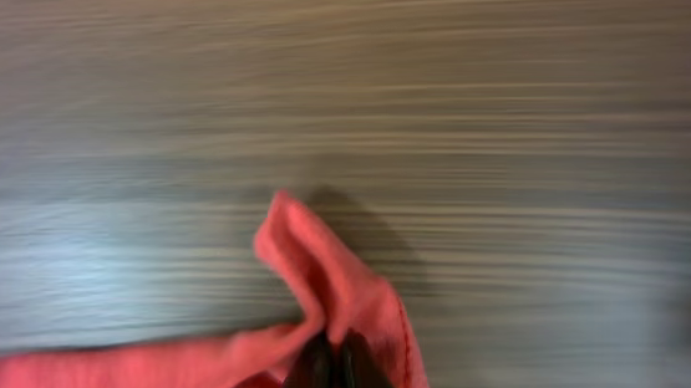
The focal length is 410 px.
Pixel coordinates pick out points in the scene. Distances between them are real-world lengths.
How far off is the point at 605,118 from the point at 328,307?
9.3 centimetres

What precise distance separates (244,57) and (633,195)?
0.383ft

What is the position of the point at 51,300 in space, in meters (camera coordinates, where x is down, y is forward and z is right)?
(0.031, 0.116, -0.086)

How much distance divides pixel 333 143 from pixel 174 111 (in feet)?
0.157

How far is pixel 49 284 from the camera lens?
11.7 cm

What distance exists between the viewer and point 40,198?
11.9 centimetres

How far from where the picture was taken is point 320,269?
0.110 meters

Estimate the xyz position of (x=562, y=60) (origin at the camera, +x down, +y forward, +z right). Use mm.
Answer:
(-38, 115, 62)

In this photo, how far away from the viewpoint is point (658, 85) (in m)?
0.113

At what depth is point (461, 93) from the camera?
4.55 inches

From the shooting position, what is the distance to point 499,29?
0.117m

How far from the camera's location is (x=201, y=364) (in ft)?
0.362

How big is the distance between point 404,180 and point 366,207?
13 mm

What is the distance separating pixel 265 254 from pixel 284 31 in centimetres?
6.5

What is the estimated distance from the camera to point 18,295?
117 millimetres

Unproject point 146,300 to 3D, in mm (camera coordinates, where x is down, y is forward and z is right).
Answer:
(31, 115, -57)

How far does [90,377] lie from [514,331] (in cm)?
12.0

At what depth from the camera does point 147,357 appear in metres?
0.112
